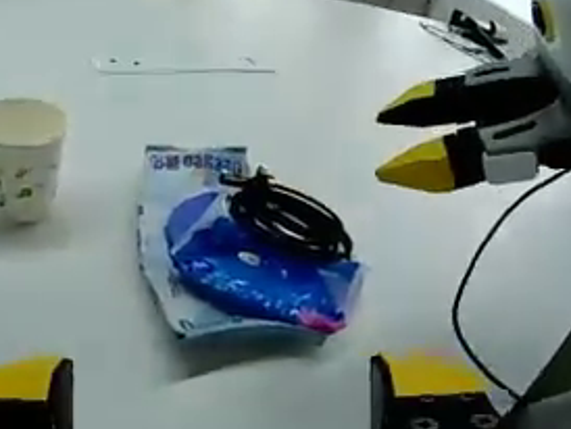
Which one is more in the foreground, the surface at (x=76, y=244) or the surface at (x=524, y=44)?
the surface at (x=76, y=244)
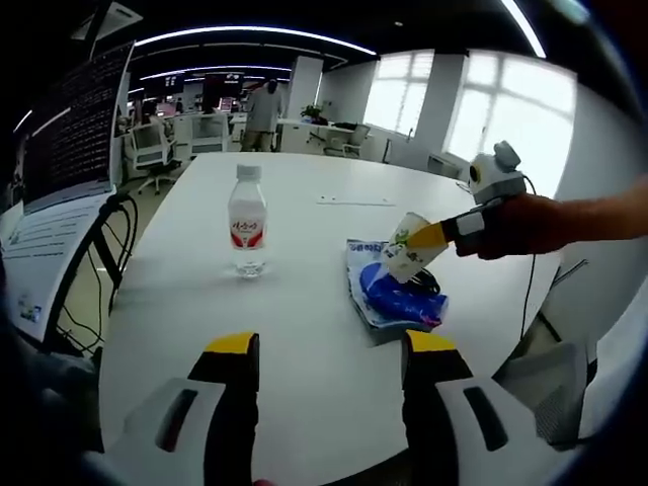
Which one is more in the foreground, the surface at (x=350, y=169) or the surface at (x=322, y=362)?
the surface at (x=322, y=362)
